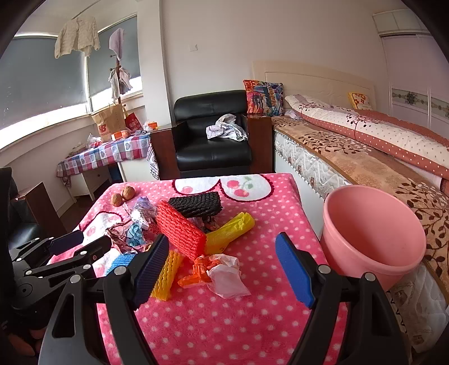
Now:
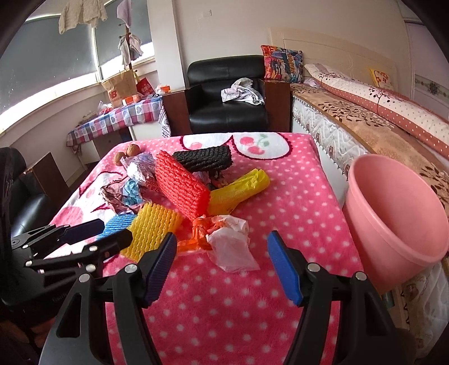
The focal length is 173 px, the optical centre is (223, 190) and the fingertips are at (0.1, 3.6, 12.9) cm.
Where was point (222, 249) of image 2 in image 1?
[220, 281]
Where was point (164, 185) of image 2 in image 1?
[166, 230]
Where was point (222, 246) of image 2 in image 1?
[220, 278]
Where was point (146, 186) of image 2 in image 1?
[149, 229]
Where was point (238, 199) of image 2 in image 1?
[228, 239]
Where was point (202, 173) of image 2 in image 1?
[196, 218]
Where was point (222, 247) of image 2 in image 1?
[220, 279]
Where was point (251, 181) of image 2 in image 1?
[238, 223]
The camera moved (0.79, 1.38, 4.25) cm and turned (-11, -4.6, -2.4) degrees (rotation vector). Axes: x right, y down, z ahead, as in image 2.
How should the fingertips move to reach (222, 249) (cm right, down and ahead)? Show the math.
Same point in image 1: (220, 281)
Lens distortion: too large to triangulate
Depth ≈ 13.7 cm
Right of the camera ≈ -0.1 cm
Down from the camera ≈ 4.9 cm
From the fingertips = (right, down, depth) − fingertips = (-0.1, 4.9, 13.7) − (0.1, 3.6, 12.9) = (-0.2, 1.3, 0.8) cm
Is that point where the fingertips would close? maybe
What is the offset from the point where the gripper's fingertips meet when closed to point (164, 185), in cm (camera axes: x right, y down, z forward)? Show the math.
Same point in image 1: (166, 230)
Lens distortion: too large to triangulate
Depth ≈ 20.5 cm
Right of the camera ≈ -7.2 cm
Down from the camera ≈ -0.6 cm
From the fingertips = (right, down, depth) − fingertips = (-7.2, -0.6, 20.5) − (0.1, 3.6, 12.9) = (-7.3, -4.2, 7.6) cm
Is that point where the fingertips would close? no
